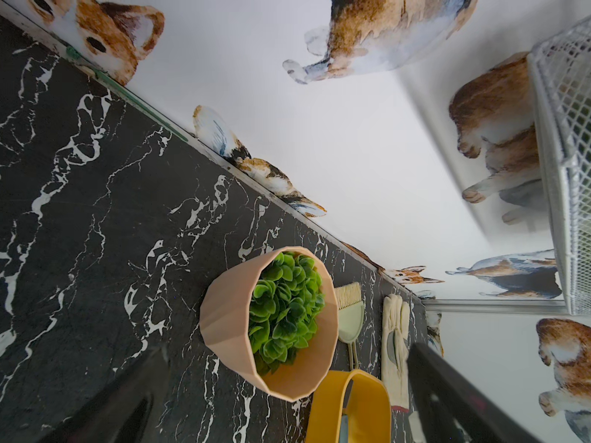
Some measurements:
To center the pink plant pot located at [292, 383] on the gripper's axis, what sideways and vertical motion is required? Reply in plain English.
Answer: Aligning the claw with the pink plant pot located at [292, 383] in gripper coordinates takes 0.1 centimeters to the right and 17.0 centimeters down.
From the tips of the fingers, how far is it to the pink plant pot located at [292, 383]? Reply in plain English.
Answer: From the end effector fingertips to the pink plant pot located at [292, 383] it is 19.3 centimeters.
